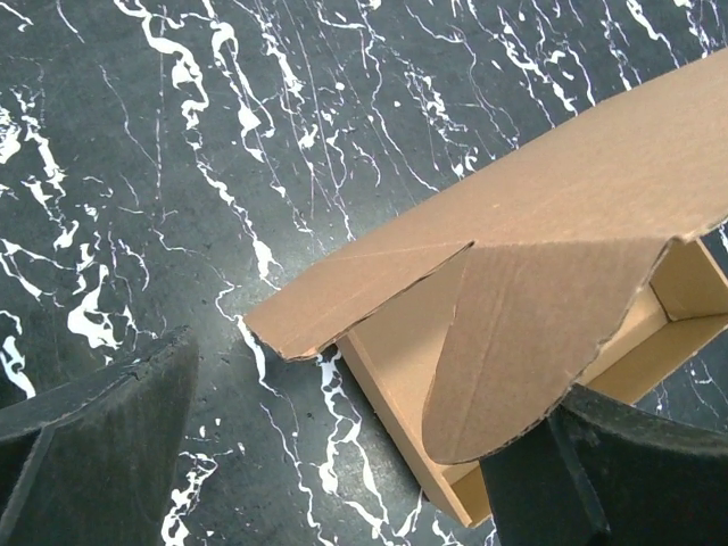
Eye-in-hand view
Operator: What's the distance to point column 336, row 228 from the camera position in centimetres?
Robot: 37.4
Operator: What's the distance to point column 595, row 225 from the camera position in centimetres?
Robot: 9.9
Operator: What's the distance to point column 289, row 163 from the camera position in centimetres?
Robot: 37.6
Operator: What's the distance to point column 181, row 420 from the camera position in centimetres?
Robot: 13.2
Operator: What's the distance to point column 245, row 278 from the camera position in centimetres?
Robot: 35.1
Operator: What's the distance to point column 255, row 465 from the camera position in centimetres?
Robot: 32.8
Operator: Depth to point column 469, row 431, please. In centimetres, please.
Robot: 10.4
Operator: Estimate, in the real 3D scene, the distance from point column 289, row 163 to point column 245, row 278. In centimetres, please.
Robot: 9.6
